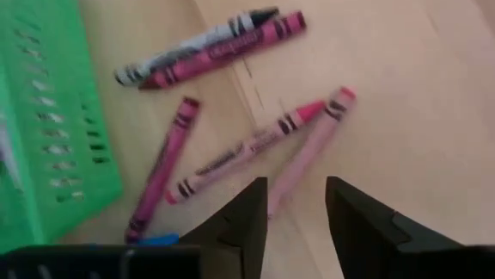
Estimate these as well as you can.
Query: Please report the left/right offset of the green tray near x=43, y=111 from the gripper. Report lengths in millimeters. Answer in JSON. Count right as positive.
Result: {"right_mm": -106}
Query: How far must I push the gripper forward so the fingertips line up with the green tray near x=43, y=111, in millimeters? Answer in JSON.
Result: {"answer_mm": 16}
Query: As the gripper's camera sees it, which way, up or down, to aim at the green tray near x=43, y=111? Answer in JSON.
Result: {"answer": "up"}
